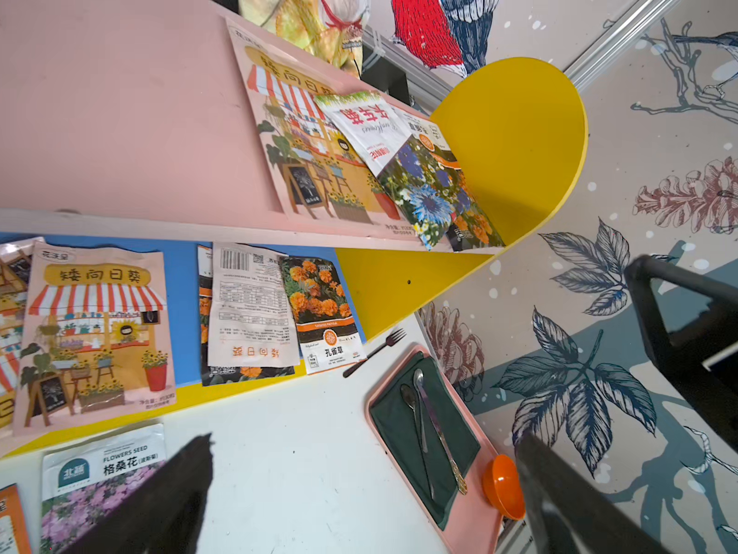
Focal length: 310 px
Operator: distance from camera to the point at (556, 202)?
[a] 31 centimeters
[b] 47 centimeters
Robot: [a] 31 centimeters
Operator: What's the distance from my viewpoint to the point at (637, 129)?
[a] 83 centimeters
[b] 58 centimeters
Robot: [b] 58 centimeters
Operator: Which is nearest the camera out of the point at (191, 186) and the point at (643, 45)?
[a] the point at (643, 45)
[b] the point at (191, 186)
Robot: [b] the point at (191, 186)
